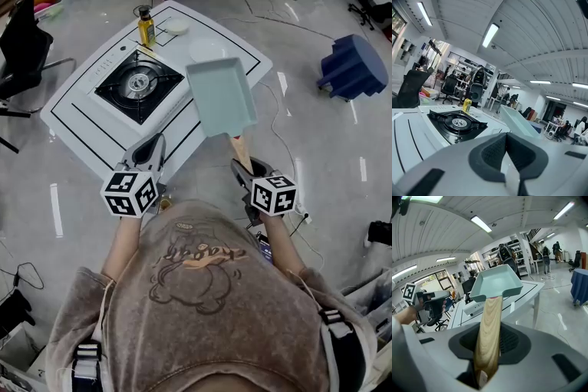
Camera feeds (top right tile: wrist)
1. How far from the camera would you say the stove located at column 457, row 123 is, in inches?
Approx. 11.5 in.
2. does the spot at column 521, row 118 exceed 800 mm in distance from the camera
No.
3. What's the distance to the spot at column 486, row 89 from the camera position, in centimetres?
Approx. 371.1 cm.
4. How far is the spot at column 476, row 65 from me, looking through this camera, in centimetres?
Approx. 326.9 cm.
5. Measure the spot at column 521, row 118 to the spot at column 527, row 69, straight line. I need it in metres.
Approx. 3.309 m.
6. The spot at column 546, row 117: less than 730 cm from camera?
Yes.
